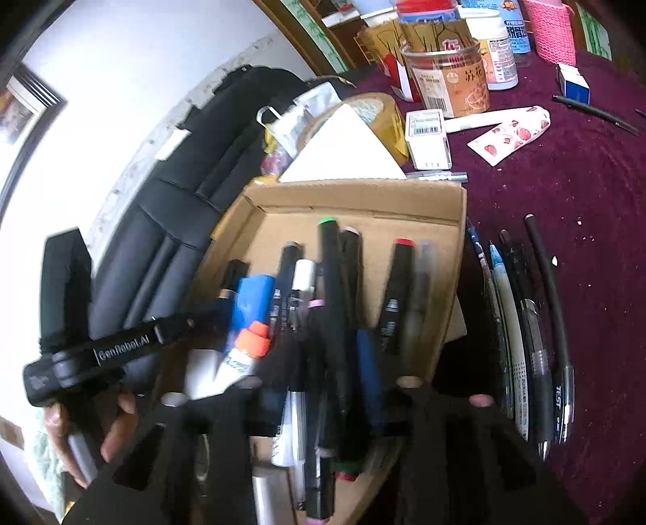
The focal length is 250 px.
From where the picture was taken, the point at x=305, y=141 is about 221 millimeters away.
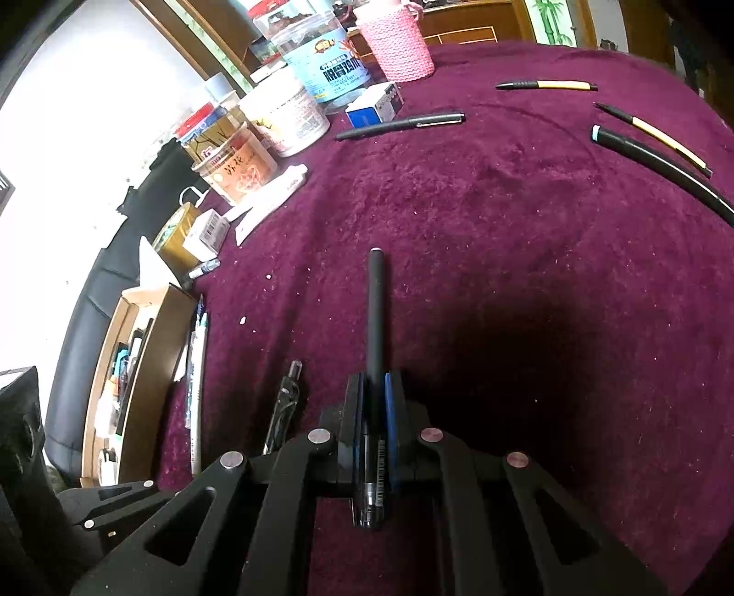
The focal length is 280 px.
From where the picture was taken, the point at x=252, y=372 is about 173 millimeters away.
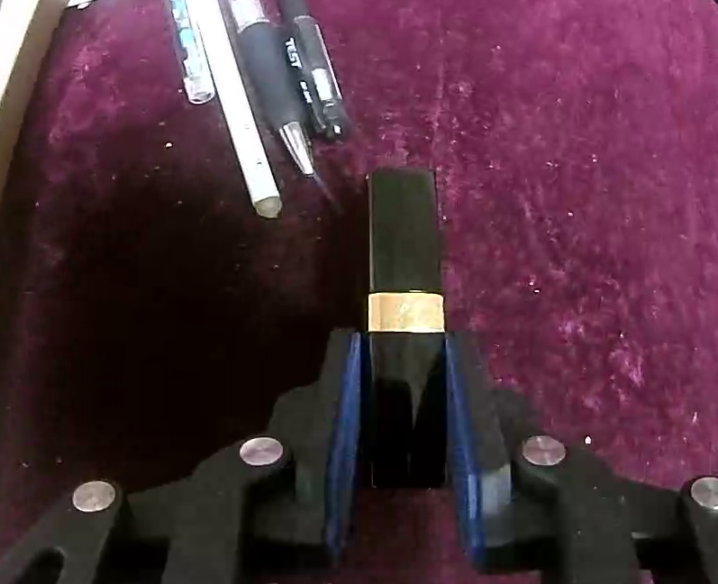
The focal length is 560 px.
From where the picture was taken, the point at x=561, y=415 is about 173 millimeters away.
